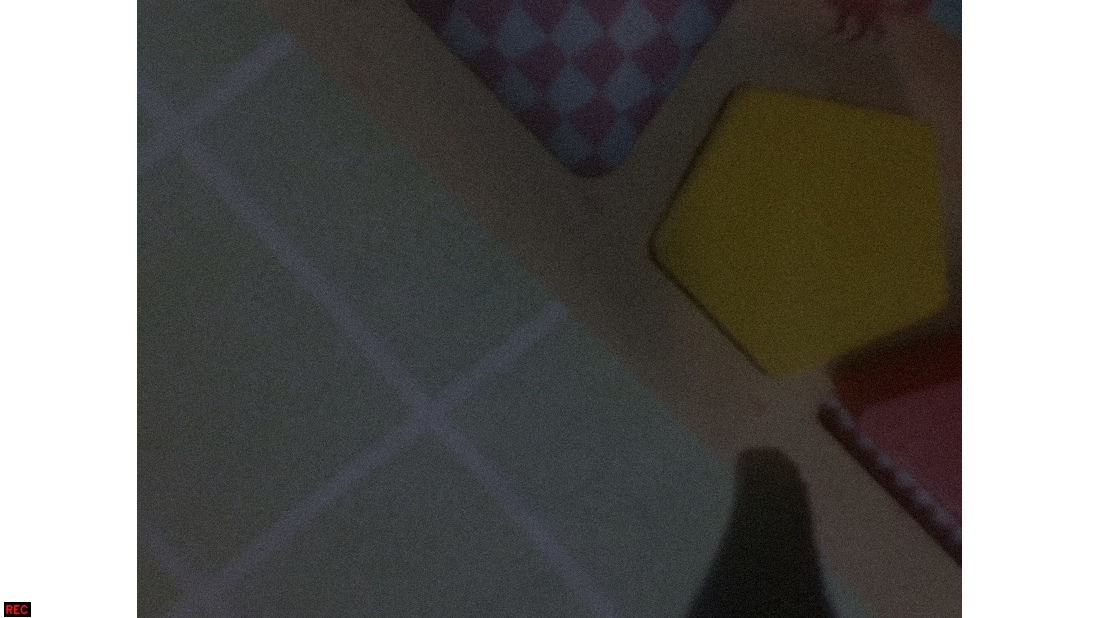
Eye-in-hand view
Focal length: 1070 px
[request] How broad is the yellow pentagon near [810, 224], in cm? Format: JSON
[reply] {"value_cm": 3.6}
